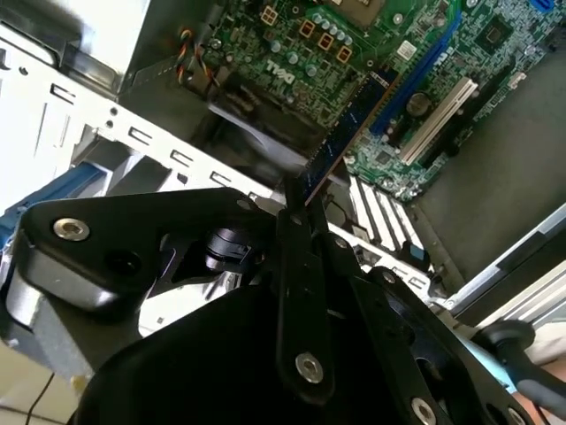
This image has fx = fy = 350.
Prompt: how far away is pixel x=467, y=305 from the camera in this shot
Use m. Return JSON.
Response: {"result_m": 0.226}

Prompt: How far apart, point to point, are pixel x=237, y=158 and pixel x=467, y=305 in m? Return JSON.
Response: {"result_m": 0.174}

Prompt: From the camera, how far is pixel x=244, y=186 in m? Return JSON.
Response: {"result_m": 0.183}

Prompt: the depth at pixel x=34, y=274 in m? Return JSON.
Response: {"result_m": 0.067}

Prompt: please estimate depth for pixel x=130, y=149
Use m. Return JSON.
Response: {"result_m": 0.351}

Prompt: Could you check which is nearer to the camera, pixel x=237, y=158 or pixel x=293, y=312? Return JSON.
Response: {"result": "pixel x=293, y=312"}

